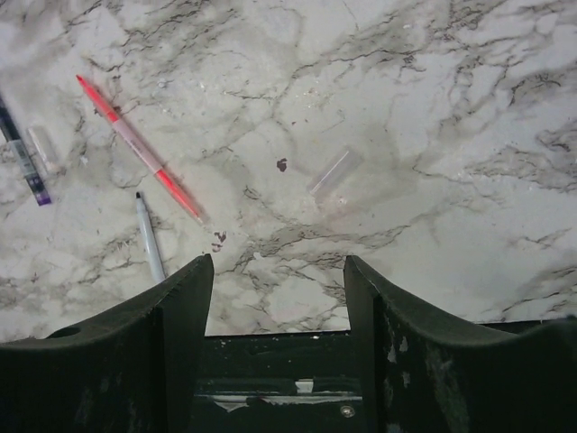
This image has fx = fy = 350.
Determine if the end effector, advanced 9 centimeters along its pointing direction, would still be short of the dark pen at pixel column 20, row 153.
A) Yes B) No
A) Yes

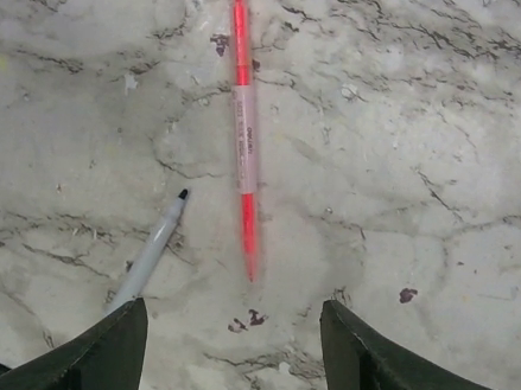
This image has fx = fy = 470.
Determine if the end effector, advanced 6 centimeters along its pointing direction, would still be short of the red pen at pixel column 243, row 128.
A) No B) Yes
B) Yes

